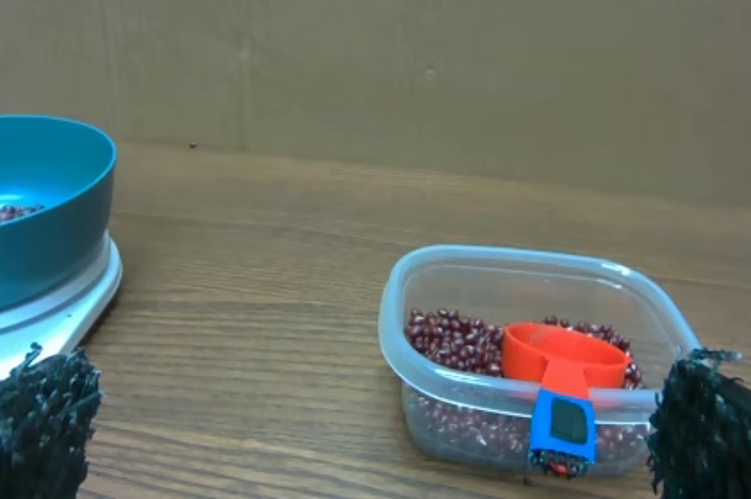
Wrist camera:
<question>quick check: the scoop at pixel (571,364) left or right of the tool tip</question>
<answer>right</answer>
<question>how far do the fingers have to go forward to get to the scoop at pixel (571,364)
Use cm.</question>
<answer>13.7 centimeters</answer>
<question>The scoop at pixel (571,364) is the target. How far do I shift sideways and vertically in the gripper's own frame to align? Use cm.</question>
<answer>8.7 centimeters right, 12.1 centimeters down</answer>
